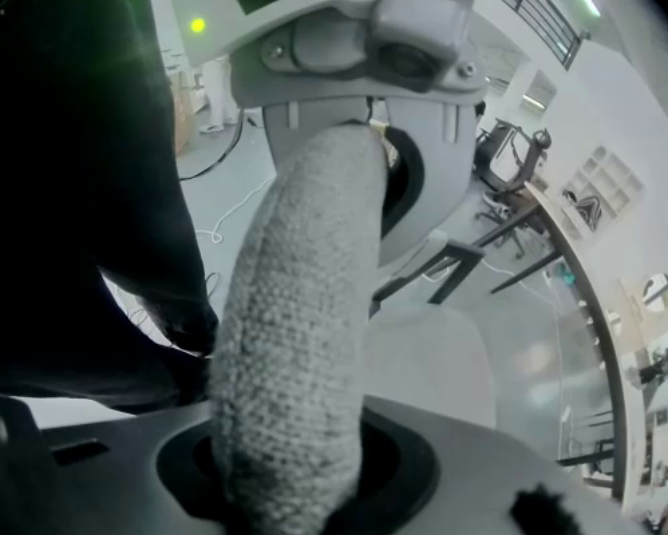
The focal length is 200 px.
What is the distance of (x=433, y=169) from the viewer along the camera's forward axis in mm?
73

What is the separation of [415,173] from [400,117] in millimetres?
22

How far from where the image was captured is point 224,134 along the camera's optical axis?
1960mm

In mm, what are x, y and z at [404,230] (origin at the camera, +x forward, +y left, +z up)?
(94, -34, 18)

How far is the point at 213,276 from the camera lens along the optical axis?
92.1cm

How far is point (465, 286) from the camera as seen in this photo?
4.631 ft

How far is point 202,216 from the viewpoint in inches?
44.66

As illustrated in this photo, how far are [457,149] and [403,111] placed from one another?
0.079ft

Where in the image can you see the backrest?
(292, 347)

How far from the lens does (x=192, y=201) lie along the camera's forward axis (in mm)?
1201

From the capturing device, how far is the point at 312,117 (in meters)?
0.07

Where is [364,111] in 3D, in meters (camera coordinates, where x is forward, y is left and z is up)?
(0.065, -0.013, 0.057)

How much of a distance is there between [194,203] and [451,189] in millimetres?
1563

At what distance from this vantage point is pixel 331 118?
0.07 meters
